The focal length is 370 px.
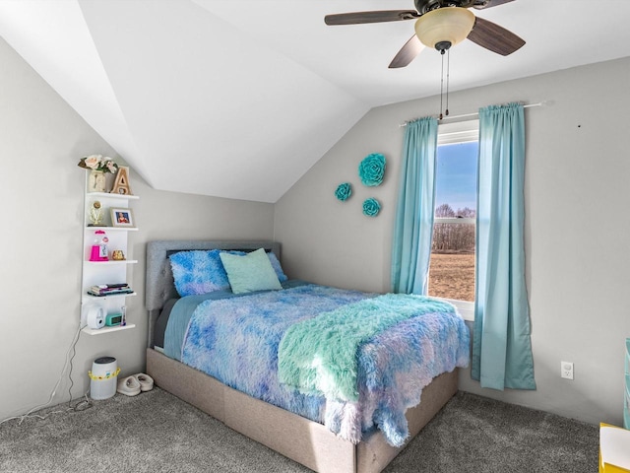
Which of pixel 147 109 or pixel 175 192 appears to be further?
pixel 175 192

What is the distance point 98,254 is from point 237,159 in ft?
4.49

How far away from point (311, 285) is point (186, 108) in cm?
186

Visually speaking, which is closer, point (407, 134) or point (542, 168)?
point (542, 168)

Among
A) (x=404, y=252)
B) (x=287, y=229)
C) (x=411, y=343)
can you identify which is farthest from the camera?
(x=287, y=229)

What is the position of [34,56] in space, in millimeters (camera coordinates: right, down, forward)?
(-1719, -1102, 2268)

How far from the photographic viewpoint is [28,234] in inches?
92.8

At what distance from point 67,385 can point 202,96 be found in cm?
222

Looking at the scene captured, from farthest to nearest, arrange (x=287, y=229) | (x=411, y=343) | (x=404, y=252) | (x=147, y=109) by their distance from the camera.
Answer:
1. (x=287, y=229)
2. (x=404, y=252)
3. (x=147, y=109)
4. (x=411, y=343)

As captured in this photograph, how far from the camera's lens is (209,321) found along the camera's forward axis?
2475 mm

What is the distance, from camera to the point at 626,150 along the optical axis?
2387 mm

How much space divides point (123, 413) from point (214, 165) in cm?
199

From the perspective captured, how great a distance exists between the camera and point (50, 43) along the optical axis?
2088 millimetres

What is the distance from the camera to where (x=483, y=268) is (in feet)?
9.29

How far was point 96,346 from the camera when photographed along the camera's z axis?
274 cm

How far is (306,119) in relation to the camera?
3.30m

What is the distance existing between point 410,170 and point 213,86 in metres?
1.74

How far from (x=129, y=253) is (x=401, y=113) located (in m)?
2.60

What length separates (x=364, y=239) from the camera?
3537 millimetres

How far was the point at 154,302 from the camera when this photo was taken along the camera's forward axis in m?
2.97

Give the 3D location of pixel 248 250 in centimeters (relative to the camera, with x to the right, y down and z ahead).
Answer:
(-68, 15, 376)

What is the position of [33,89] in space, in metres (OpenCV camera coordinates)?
(-1.81, -0.95, 2.38)

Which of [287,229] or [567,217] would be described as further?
[287,229]
